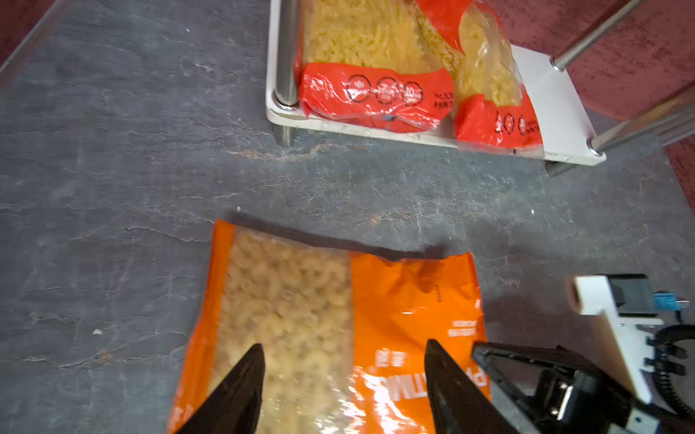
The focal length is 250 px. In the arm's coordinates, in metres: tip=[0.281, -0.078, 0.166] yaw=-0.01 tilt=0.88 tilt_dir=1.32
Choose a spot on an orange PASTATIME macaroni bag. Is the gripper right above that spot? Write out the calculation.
Orange PASTATIME macaroni bag: pixel (344, 314)
Going straight down, the gripper lands at: (300, 337)
Gap right in the image ≈ 0.039 m
Gap up in the image ≈ 0.018 m
Image right, in the arm's axes = (cos(yaw), sin(yaw)) = (cos(-0.01), sin(-0.01)) = (1.000, -0.010)
Image up, in the arm's axes = (-sin(yaw), cos(yaw)) = (0.010, 1.000)
Move = gap right × image right + gap up × image up = 0.039 × (1.000, -0.010) + 0.018 × (0.010, 1.000) = (0.039, 0.018) m
Goal = tip + move = (0.281, -0.078) + (0.039, 0.018) = (0.320, -0.060) m
Length of the move = √(0.039² + 0.018²) = 0.043 m
Lined up (within 0.02 m)? 0.043 ≥ 0.02, so no
